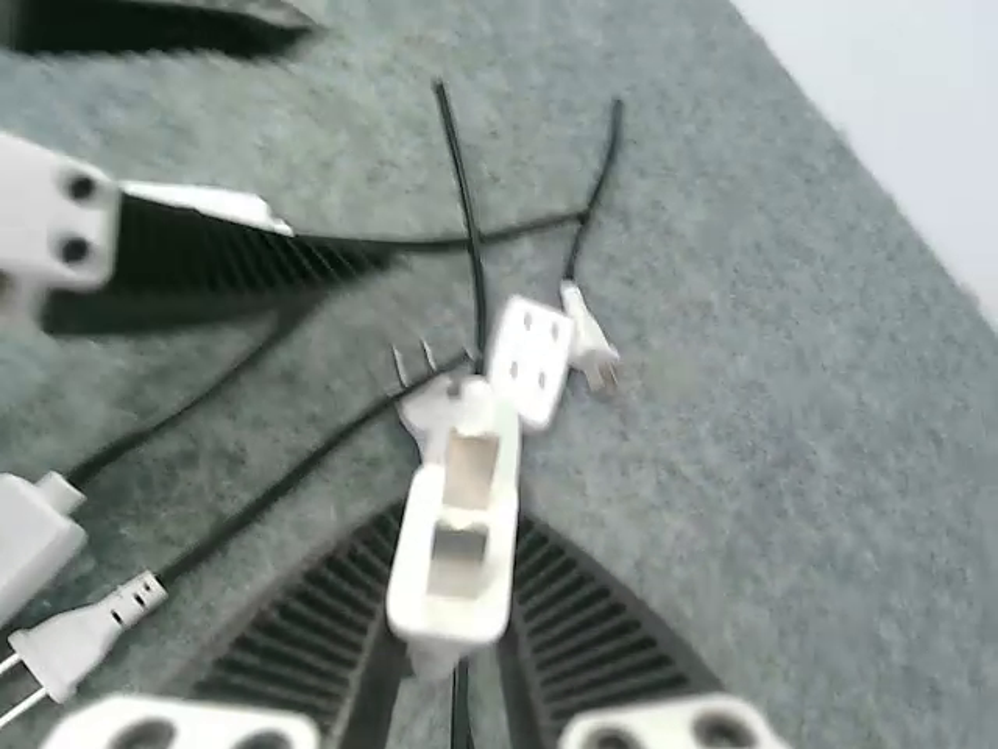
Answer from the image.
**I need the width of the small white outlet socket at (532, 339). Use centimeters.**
3.2 cm

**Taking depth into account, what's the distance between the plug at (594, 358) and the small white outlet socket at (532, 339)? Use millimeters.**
30 mm

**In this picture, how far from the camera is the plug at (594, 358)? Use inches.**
11.7 in

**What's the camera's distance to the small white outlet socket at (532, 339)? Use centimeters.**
28.3 cm

